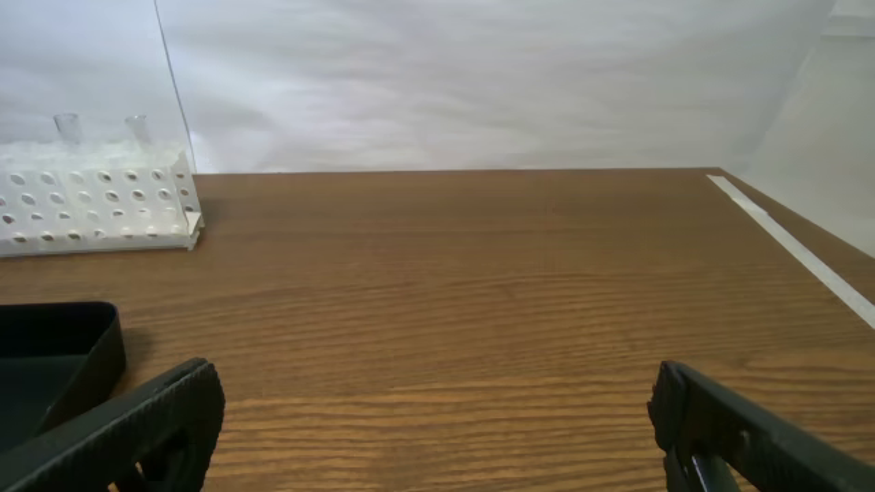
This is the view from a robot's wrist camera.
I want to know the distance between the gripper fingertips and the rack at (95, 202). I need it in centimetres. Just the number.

43.7

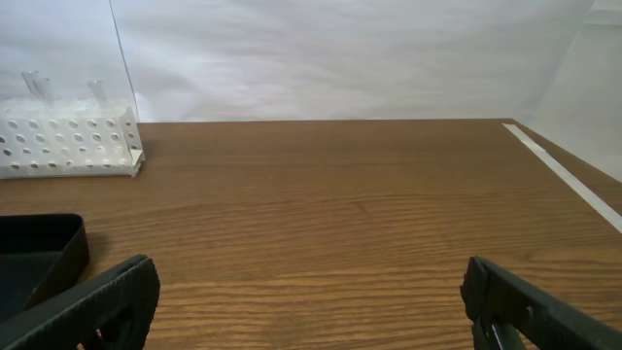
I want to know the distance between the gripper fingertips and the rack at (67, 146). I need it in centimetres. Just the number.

43.9

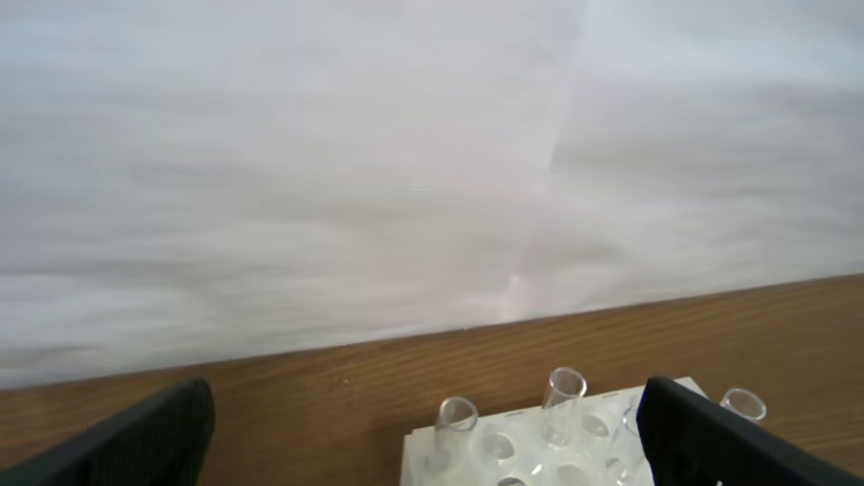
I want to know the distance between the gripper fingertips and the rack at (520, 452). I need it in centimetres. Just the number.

13.8

